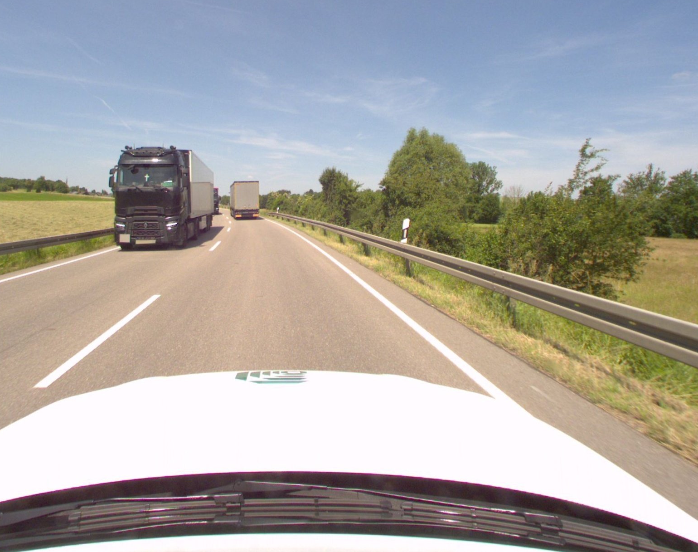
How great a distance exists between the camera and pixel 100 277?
29.9 feet

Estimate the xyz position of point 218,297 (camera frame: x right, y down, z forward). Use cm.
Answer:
(-225, 37, 738)

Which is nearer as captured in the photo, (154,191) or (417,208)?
(154,191)

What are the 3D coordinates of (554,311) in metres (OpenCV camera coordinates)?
(2.08, 0.32, 5.24)

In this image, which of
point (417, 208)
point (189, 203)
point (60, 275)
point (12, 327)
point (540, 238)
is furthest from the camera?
point (417, 208)

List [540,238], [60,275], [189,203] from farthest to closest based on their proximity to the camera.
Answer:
[189,203]
[540,238]
[60,275]

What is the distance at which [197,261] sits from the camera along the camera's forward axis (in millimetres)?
12020

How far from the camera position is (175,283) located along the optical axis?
8.50m

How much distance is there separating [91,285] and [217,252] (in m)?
6.26

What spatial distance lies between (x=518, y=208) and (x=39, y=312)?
47.0 feet

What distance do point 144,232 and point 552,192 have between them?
1333 centimetres

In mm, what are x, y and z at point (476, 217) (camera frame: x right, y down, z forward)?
(5656, -2771, 21543)

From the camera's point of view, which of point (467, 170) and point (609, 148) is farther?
point (467, 170)

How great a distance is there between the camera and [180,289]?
804cm

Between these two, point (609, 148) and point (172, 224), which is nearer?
point (609, 148)

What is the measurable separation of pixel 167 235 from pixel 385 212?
16.4 metres

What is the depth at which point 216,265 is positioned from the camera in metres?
11.2

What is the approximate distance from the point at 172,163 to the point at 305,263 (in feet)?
25.5

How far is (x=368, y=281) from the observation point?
912 cm

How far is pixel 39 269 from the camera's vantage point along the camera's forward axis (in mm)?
10356

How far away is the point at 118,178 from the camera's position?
50.7 ft

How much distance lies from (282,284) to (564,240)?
6590 millimetres

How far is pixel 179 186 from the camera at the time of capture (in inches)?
626
